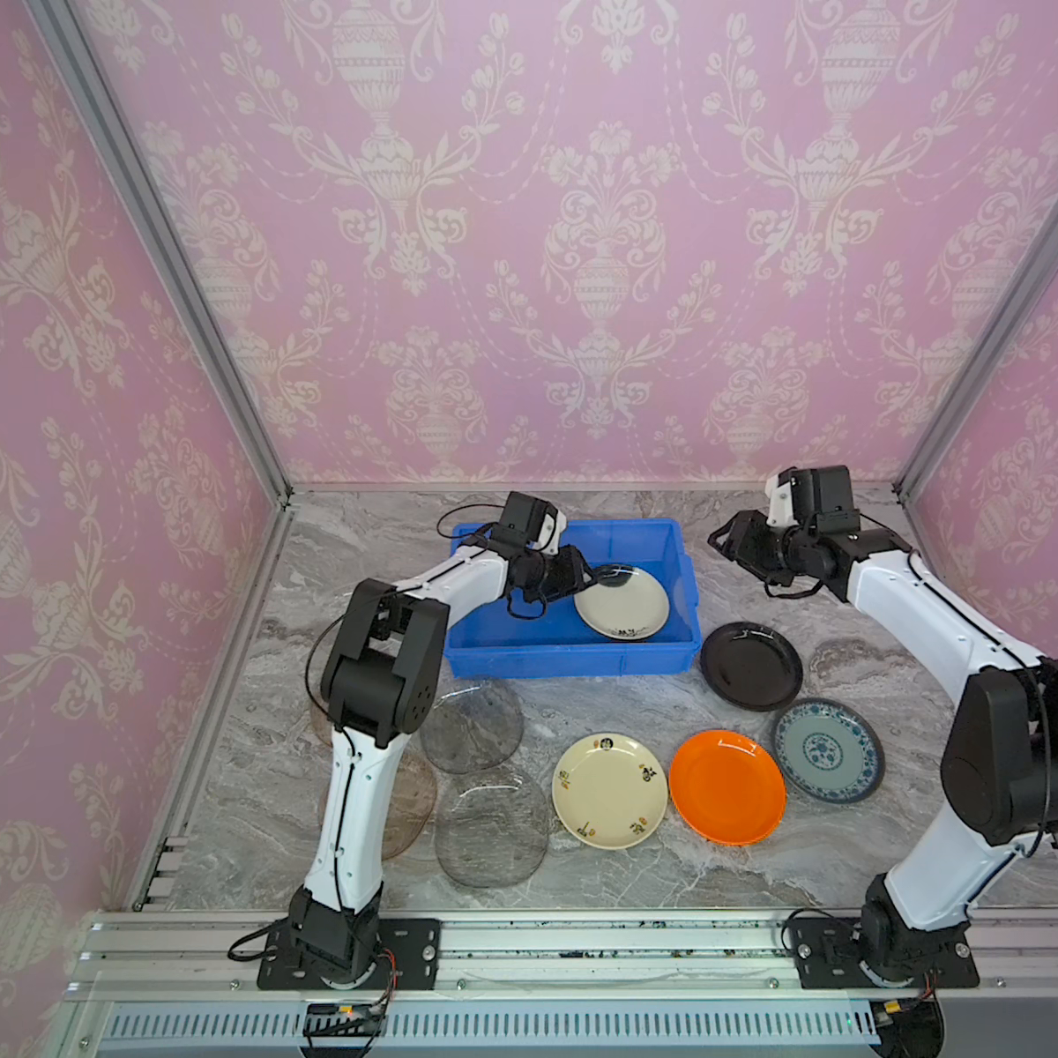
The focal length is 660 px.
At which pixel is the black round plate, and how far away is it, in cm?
(752, 666), 96.4 cm
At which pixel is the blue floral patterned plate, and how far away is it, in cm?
(827, 749), 91.0 cm
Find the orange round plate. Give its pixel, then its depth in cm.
(727, 789), 86.5 cm
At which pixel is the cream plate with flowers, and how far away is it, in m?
(609, 791), 0.873 m
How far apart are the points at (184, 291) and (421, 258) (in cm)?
34.6
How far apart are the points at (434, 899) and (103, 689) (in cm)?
47.9
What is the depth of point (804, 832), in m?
0.846
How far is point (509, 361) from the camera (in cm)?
106.4
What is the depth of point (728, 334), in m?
1.025
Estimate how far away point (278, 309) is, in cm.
99.7
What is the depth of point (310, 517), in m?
1.208
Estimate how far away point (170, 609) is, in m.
0.947
